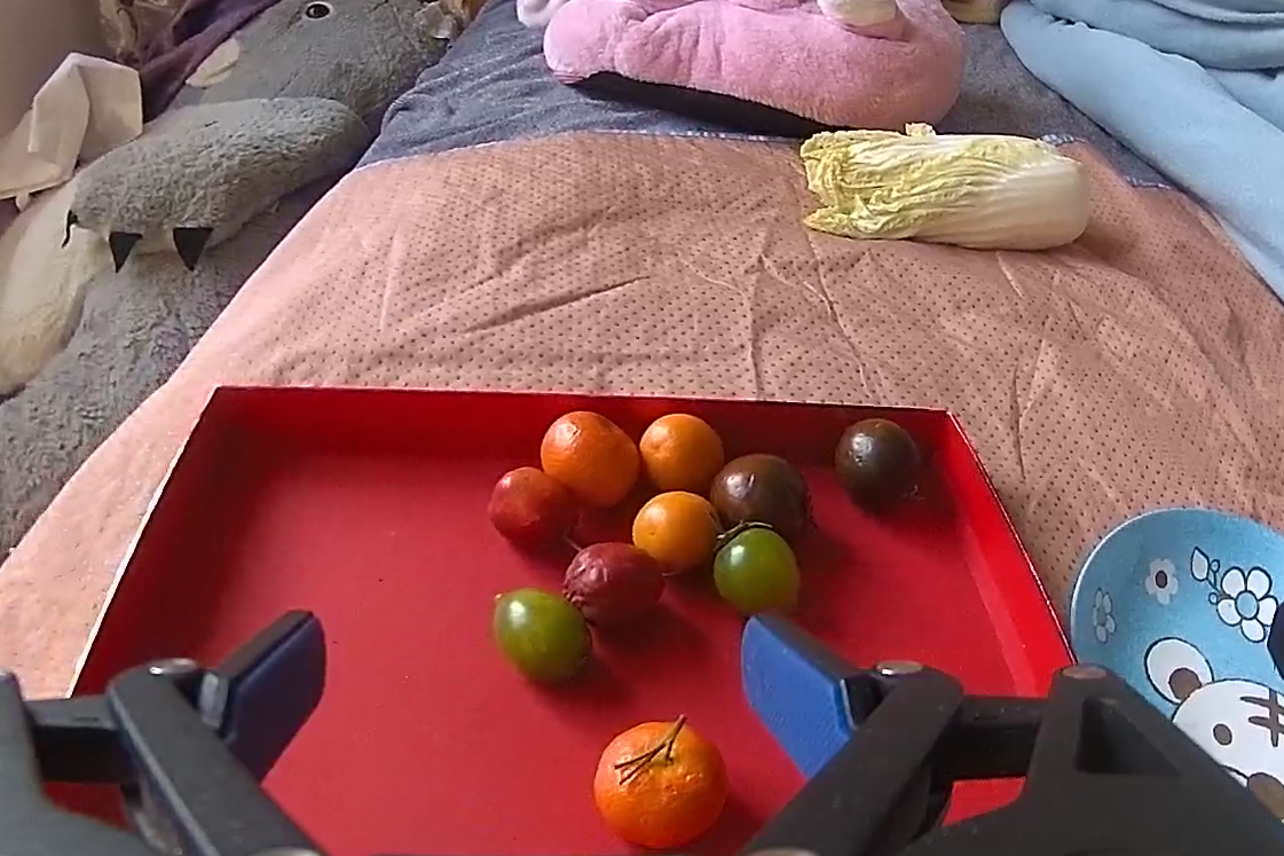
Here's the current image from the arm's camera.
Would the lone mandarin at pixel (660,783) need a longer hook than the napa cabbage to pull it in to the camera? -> no
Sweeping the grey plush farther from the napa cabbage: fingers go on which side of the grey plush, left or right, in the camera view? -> right
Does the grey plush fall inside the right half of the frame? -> no
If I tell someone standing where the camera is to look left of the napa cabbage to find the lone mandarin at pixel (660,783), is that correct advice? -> yes
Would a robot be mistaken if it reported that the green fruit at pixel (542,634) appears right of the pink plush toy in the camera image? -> yes
